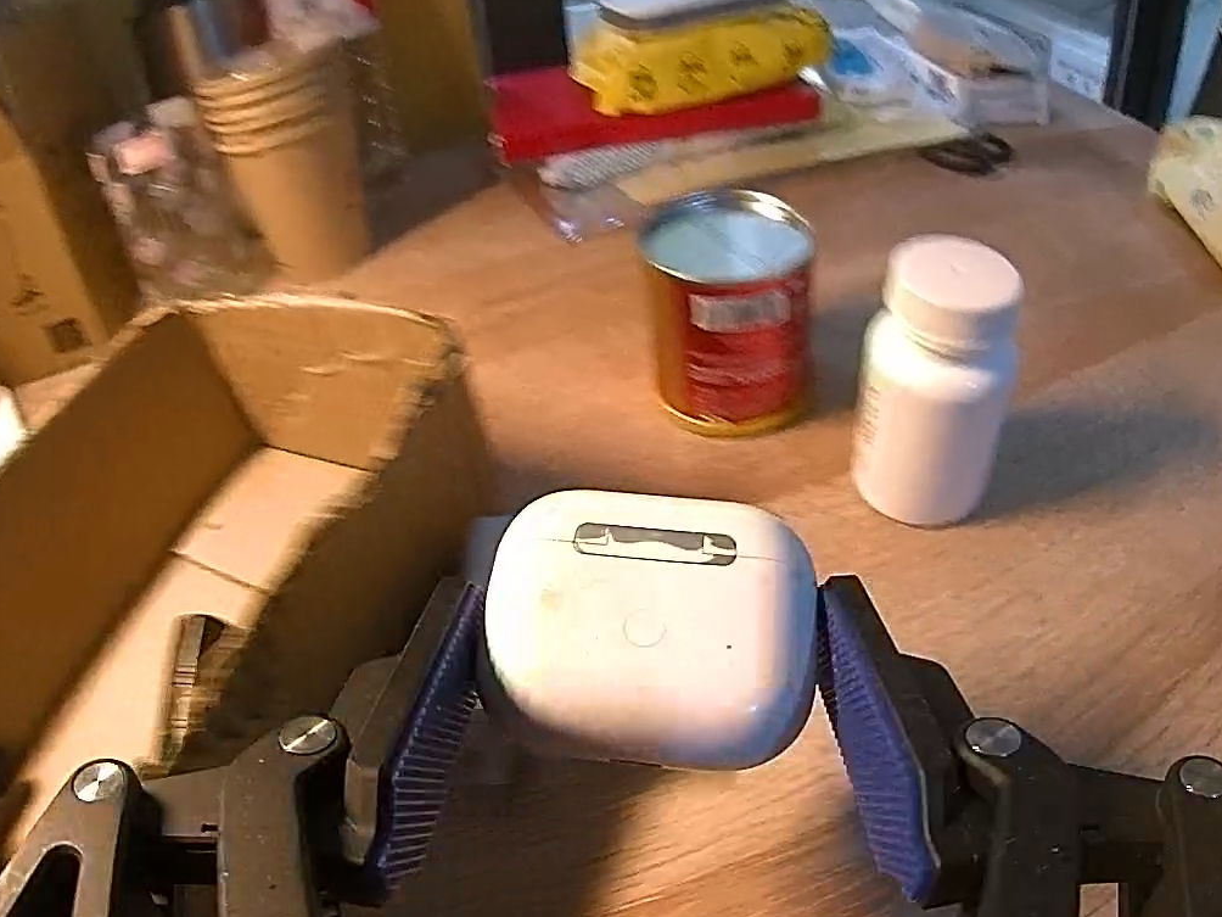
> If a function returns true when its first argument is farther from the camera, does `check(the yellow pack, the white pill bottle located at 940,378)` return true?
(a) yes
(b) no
(a) yes
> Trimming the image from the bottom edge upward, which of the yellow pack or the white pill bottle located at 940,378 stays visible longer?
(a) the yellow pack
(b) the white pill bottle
(a) the yellow pack
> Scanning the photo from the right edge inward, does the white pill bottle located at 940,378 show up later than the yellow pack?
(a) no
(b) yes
(a) no
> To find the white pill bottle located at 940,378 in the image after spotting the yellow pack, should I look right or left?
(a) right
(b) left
(a) right
